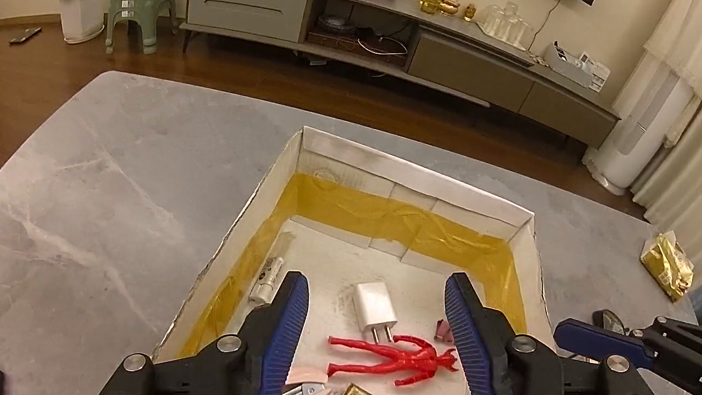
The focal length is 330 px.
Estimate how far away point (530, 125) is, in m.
1.837
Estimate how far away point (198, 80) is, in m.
1.303
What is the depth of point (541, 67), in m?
1.456
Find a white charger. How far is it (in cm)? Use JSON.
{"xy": [374, 309], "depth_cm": 28.5}
